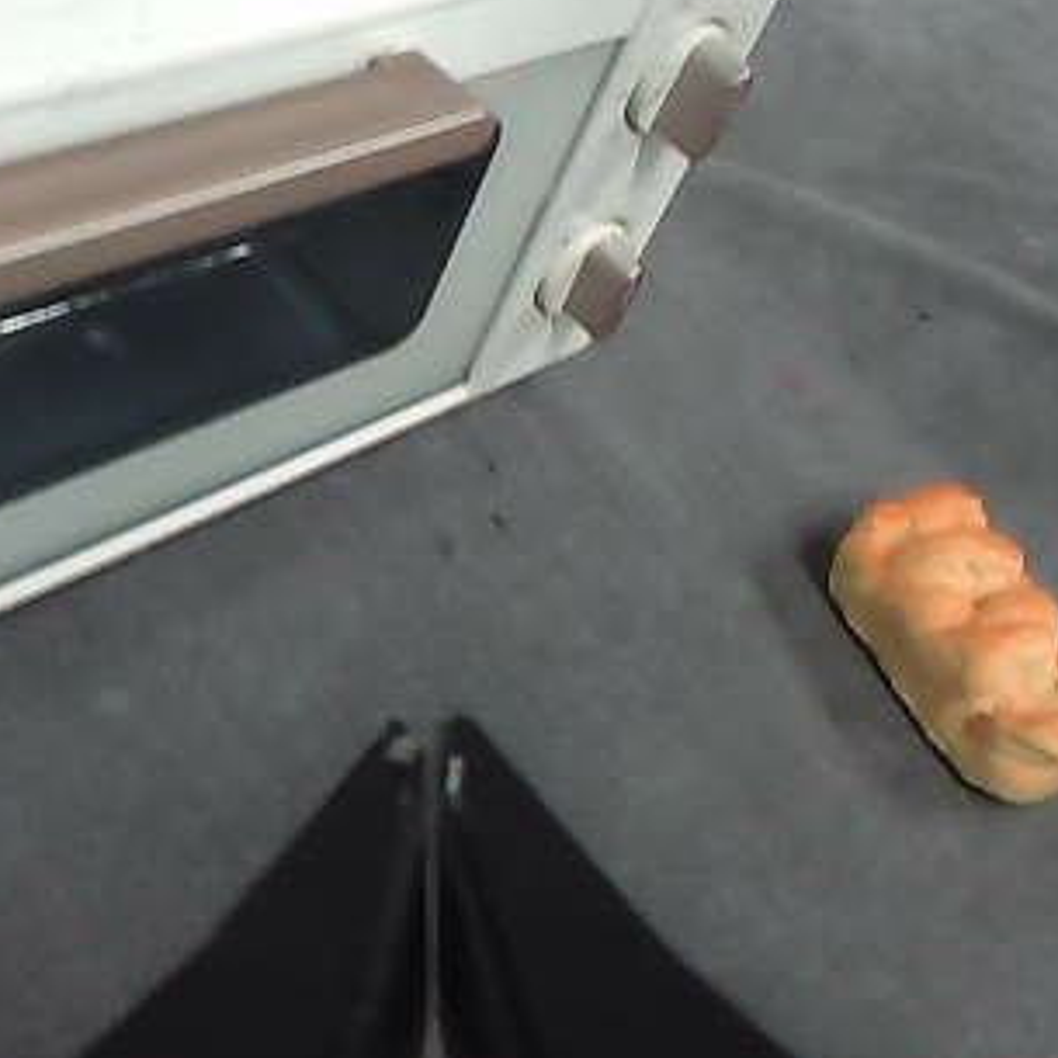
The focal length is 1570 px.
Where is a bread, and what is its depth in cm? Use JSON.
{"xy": [983, 636], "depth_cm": 49.0}
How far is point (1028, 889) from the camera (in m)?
0.484
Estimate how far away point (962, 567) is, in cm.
50.6
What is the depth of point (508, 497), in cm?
52.7
